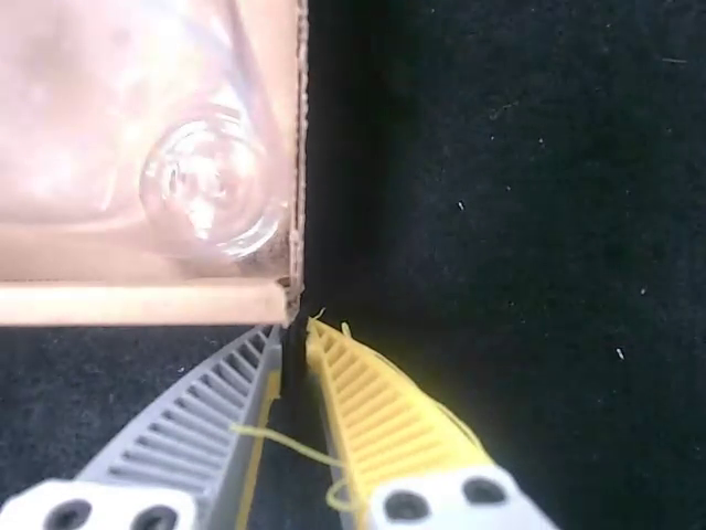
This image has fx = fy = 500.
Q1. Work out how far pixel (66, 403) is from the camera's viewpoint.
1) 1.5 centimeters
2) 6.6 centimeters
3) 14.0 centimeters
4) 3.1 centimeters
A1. 3

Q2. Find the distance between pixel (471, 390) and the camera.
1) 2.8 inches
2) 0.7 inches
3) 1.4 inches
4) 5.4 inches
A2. 4

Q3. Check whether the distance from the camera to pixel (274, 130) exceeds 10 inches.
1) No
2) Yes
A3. 1

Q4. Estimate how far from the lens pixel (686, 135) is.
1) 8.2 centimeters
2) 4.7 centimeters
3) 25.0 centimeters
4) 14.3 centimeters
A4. 4

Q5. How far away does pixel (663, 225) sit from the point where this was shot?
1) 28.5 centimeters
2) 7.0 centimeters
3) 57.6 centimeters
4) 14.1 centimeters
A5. 4

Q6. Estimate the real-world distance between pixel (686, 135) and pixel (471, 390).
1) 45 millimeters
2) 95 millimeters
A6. 2

